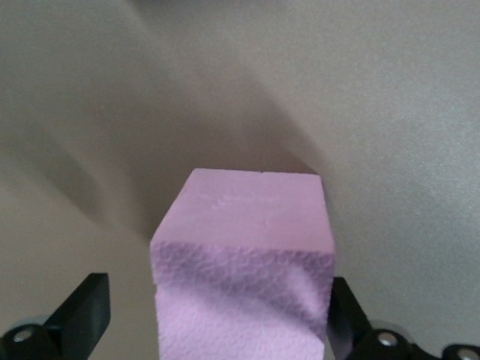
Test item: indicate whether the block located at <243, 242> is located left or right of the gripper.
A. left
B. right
B.

